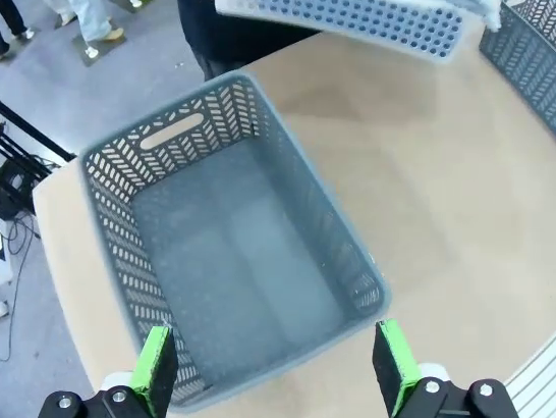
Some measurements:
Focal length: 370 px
Input: How far does the spot at 520,73 lie from the point of view of this shot?
a) 76.3 centimeters b) 31.5 centimeters c) 118.8 centimeters d) 49.0 centimeters
Output: d)
Input: what is distance of the spot at 107,179 to the camera
a) 7.9 centimeters b) 13.9 centimeters c) 24.3 centimeters d) 42.7 centimeters
Output: d)
Input: Looking at this photo, would you say the spot at 542,171 is nearer to the camera than the spot at 65,32?
a) Yes b) No
Output: a)
Input: Give me the range from the camera to the spot at 132,301.
a) 33.1 centimeters b) 9.8 centimeters c) 60.7 centimeters d) 18.0 centimeters
Output: a)
Input: Is the spot at 28,85 or is the spot at 460,174 the farther one from the camera?
a) the spot at 28,85 b) the spot at 460,174
Output: a)
Input: The spot at 132,301 from the spot at 460,174, distance?
a) 95.9 centimeters b) 44.2 centimeters
Output: b)
